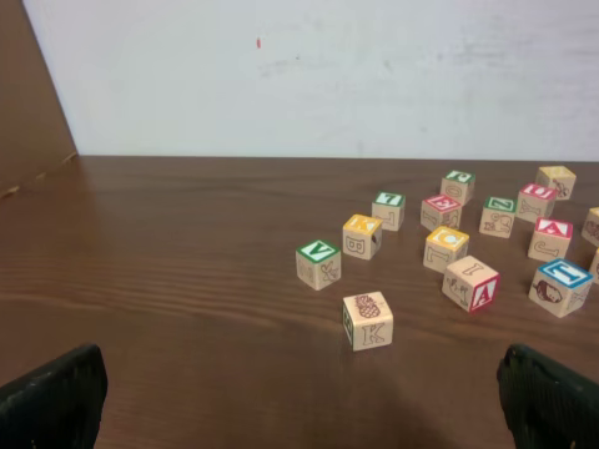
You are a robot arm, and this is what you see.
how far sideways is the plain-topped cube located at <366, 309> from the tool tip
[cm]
right by 5.0cm
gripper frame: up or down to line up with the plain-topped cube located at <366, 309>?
down
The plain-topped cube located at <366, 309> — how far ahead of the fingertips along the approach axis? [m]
0.170m
